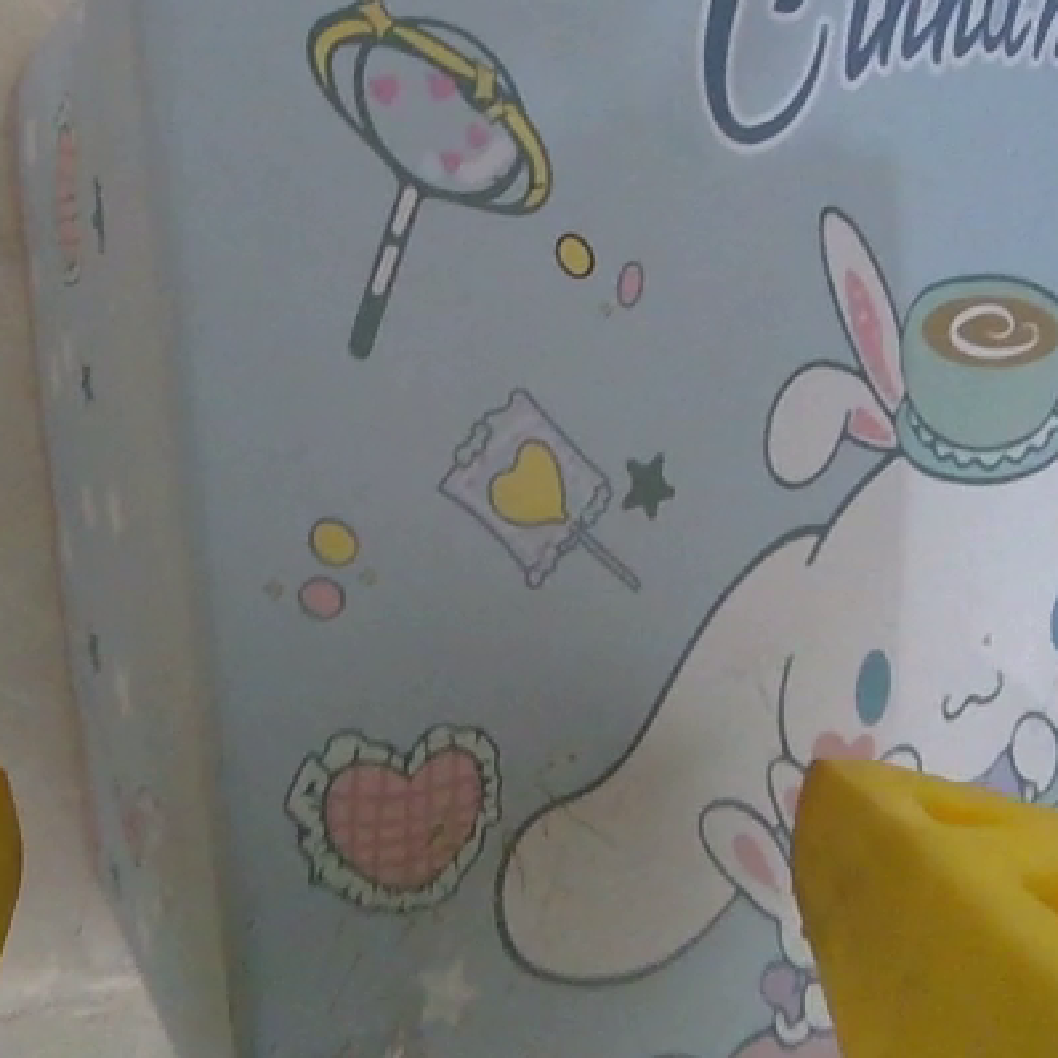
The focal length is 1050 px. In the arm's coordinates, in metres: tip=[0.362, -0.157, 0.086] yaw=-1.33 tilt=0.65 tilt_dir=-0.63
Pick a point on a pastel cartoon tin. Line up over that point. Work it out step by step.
Pastel cartoon tin: at (626, 315)
Spot straight below the gripper: (405, 818)
Gap right in the image ≈ 0.016 m
Gap up in the image ≈ 0.044 m
Image right, in the arm's axes = (cos(yaw), sin(yaw)) = (cos(-1.33), sin(-1.33)) = (0.238, -0.971)
Image up, in the arm's axes = (-sin(yaw), cos(yaw)) = (0.971, 0.238)
Move = gap right × image right + gap up × image up = 0.016 × (0.238, -0.971) + 0.044 × (0.971, 0.238) = (0.047, -0.005) m
Goal = tip + move = (0.362, -0.157) + (0.047, -0.005) = (0.409, -0.162) m
Length of the move = √(0.047² + (-0.005)²) = 0.047 m
Lined up before the move (within 0.02 m)? 0.047 ≥ 0.02, so no
